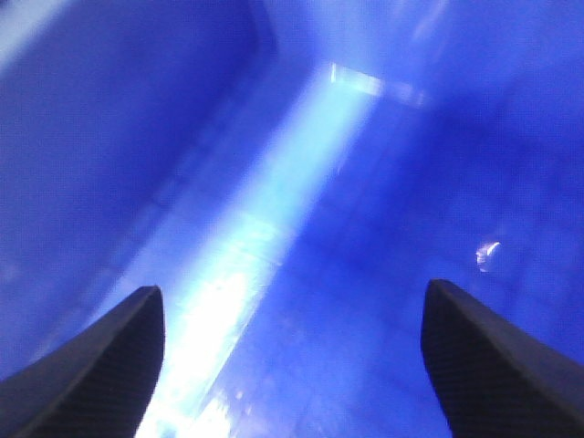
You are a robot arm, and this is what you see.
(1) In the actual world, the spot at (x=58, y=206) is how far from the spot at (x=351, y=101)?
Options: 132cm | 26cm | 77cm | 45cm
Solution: 26cm
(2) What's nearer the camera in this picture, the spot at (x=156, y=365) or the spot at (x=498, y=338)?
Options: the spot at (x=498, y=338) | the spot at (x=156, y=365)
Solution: the spot at (x=498, y=338)
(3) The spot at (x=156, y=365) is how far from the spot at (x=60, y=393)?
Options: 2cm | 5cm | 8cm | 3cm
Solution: 5cm
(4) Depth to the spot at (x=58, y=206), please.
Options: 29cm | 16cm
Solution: 29cm
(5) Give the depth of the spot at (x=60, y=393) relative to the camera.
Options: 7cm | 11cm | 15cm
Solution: 7cm
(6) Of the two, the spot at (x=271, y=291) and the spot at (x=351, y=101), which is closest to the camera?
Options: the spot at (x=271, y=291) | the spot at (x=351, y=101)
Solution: the spot at (x=271, y=291)
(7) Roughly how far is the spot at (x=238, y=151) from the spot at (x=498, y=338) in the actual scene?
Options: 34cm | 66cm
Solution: 34cm
